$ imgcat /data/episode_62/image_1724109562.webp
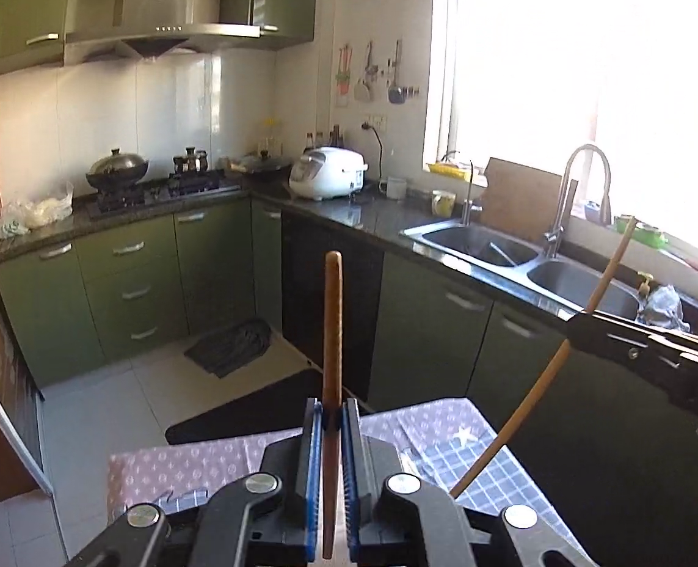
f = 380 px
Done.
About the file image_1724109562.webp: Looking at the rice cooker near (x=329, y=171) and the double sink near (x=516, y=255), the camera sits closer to the double sink.
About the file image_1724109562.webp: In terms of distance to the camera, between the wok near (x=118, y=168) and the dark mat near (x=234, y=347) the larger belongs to the dark mat.
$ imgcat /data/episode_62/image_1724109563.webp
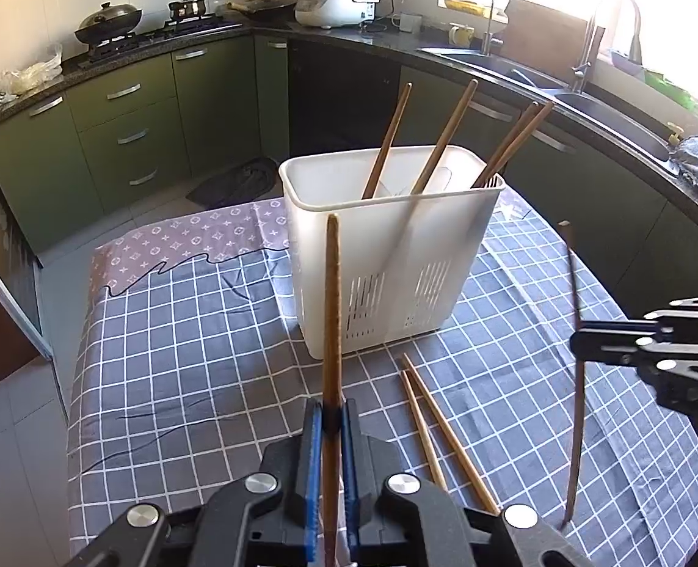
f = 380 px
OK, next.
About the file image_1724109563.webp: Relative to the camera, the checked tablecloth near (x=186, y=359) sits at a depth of 0.31 metres.
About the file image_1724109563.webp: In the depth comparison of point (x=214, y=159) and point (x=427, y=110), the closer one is point (x=427, y=110).
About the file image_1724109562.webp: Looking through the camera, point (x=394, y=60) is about 1.60 metres away.
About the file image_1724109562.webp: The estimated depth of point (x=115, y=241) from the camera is 1.39 metres.
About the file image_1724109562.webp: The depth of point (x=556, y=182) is 1.20 metres.
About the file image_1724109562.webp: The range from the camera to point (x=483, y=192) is 1.44 metres.
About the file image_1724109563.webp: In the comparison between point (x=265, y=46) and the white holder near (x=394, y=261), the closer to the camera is the white holder near (x=394, y=261).
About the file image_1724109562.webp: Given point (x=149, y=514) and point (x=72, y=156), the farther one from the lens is point (x=72, y=156).
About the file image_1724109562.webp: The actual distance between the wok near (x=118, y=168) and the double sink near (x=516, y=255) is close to 1.67 metres.
